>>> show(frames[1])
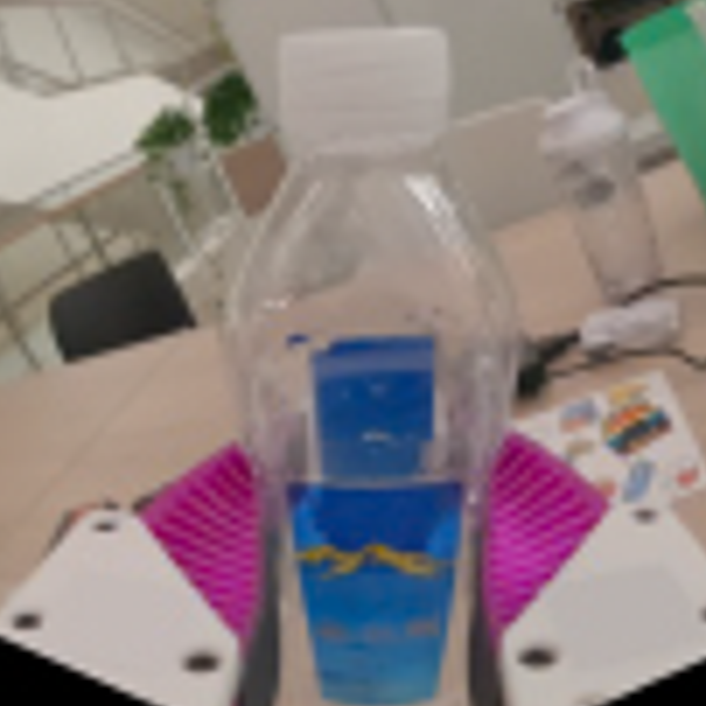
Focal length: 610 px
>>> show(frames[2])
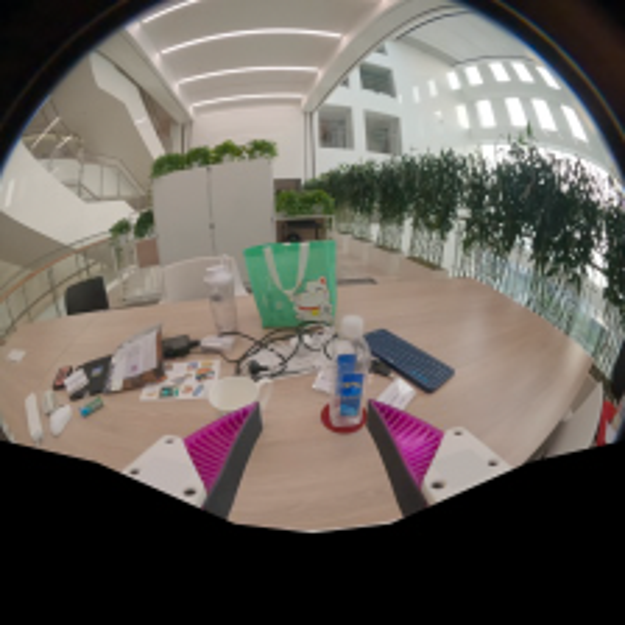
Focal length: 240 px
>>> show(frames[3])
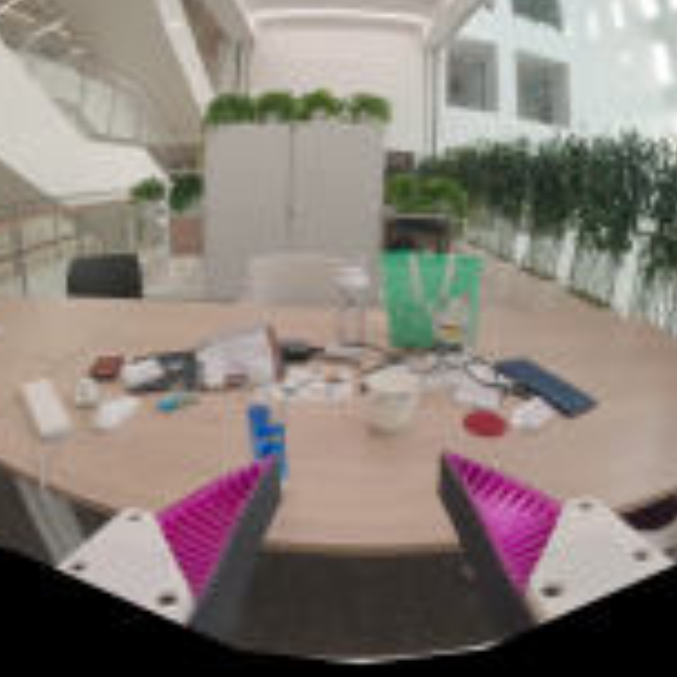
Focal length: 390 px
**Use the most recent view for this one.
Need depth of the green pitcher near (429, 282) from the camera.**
100 centimetres from the camera.

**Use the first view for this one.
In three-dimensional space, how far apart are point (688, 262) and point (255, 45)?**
Just about 274 centimetres.

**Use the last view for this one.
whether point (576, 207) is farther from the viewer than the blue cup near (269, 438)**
Yep

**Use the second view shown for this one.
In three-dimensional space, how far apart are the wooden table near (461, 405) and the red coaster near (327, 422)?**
Roughly 30 centimetres.

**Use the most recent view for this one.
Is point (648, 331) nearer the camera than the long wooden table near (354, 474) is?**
Nope

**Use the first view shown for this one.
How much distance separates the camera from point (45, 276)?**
571 centimetres, roughly.

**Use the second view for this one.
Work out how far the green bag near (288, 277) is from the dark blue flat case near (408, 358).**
The distance is about 40 centimetres.

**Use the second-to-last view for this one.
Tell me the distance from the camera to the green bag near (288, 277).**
Maybe 70 centimetres.

